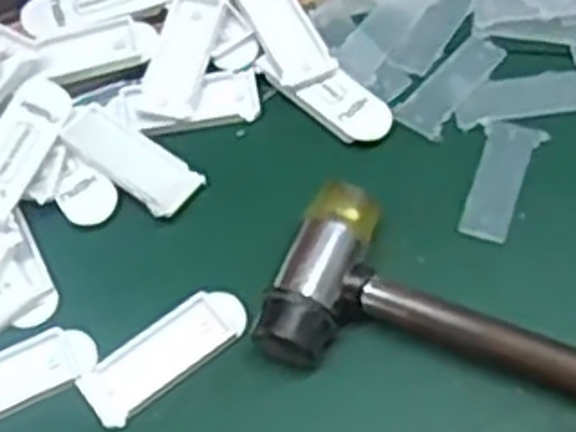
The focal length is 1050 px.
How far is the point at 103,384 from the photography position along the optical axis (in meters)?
0.339

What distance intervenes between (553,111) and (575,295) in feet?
0.234

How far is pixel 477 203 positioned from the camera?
36.6 cm

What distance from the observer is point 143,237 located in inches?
14.45

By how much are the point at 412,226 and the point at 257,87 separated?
8.0cm

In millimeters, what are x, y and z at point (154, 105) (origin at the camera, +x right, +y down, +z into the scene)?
(-49, -40, 384)

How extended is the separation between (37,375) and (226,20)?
14.9 centimetres

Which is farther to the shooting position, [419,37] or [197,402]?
[419,37]

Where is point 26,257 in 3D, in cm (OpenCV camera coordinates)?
(-9.0, 1.4, 36.2)

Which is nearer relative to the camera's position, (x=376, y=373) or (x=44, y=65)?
(x=376, y=373)

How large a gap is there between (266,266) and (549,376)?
101 mm

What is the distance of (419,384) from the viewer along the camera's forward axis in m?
0.334

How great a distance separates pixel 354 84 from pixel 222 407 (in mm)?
129

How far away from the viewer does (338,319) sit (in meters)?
0.336

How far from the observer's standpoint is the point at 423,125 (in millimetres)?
379

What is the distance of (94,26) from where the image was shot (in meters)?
0.393

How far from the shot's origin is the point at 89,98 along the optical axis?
384 mm

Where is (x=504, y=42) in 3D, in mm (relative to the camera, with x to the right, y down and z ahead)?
(82, -66, 397)

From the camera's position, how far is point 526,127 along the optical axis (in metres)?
0.377

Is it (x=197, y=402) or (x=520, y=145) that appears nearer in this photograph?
(x=197, y=402)

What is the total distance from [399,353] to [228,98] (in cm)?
11.6
